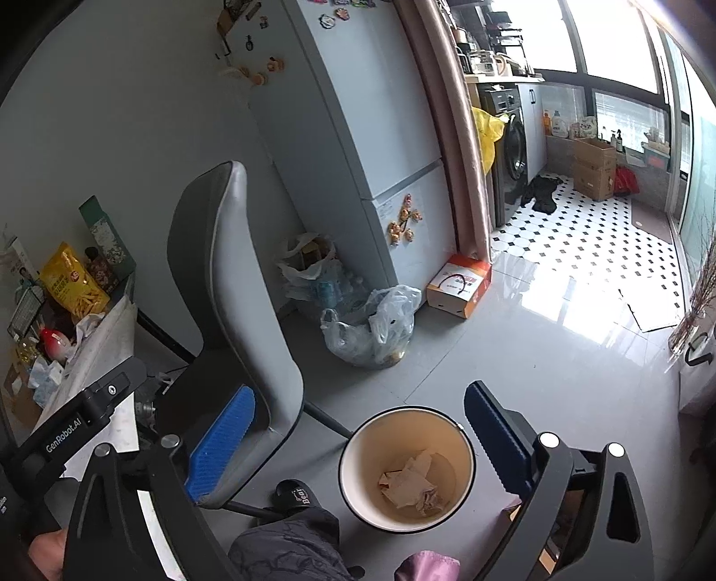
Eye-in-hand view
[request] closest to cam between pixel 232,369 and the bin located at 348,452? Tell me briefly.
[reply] The bin located at 348,452.
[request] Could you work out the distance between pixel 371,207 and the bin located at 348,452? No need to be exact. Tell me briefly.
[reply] Straight line: 28 inches.
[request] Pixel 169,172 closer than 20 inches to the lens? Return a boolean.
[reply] False
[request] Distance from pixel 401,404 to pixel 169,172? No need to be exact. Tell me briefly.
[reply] ~50 inches
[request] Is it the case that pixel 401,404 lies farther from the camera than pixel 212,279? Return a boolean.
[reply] True
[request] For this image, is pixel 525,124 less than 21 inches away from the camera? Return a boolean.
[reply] False
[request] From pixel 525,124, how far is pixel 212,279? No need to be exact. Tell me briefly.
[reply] 80 inches or so.
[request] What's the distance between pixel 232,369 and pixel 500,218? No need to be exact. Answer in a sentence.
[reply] My estimate is 62 inches.
